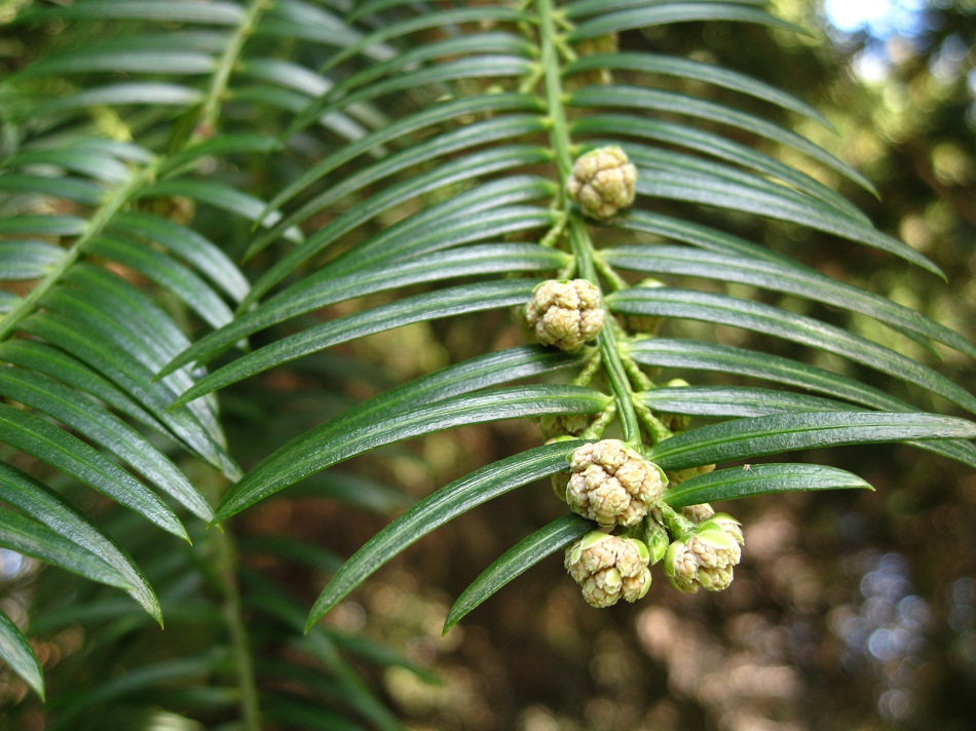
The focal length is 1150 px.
the green leaf at pixel x=370, y=283 depth: 110mm
lens-to-spot at pixel x=607, y=507 distance: 93mm
the spot at pixel x=594, y=563 depth value: 93mm
camera depth of the spot at pixel x=633, y=412: 104mm
est. distance the spot at pixel x=633, y=412 to the green leaf at pixel x=370, y=283: 28mm
